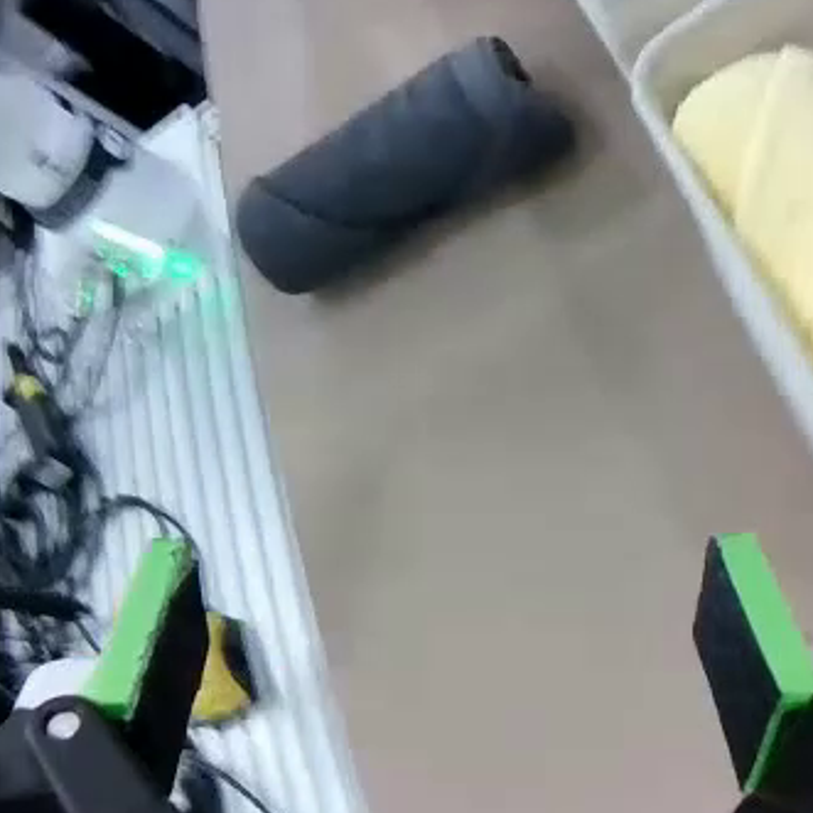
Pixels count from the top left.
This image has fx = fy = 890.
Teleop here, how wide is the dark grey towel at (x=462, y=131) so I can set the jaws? It's about 7.9 cm across.
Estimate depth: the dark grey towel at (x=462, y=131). Its depth is about 50.6 cm.
